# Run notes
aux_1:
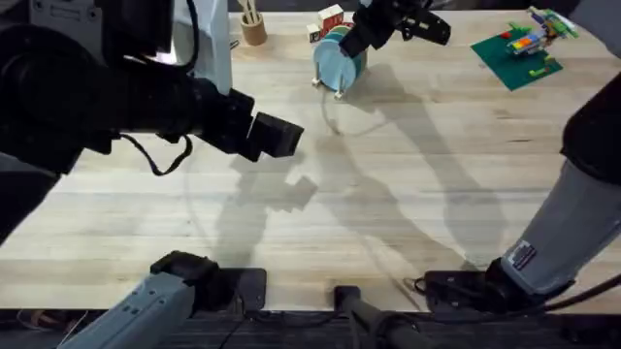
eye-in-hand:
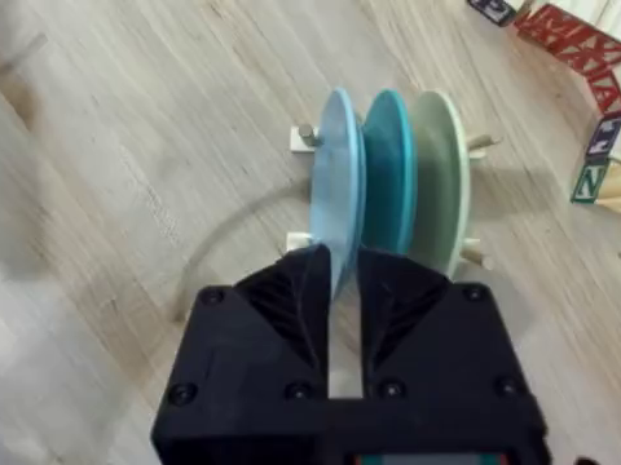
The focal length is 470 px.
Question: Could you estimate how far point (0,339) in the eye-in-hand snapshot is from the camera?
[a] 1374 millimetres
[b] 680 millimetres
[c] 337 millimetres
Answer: [c]

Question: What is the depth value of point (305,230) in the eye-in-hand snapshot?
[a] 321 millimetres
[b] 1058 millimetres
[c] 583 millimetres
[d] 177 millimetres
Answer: [a]

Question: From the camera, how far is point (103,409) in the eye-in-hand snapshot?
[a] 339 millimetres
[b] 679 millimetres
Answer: [a]

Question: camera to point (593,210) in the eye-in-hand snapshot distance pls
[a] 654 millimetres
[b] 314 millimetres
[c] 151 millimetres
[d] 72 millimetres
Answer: [b]

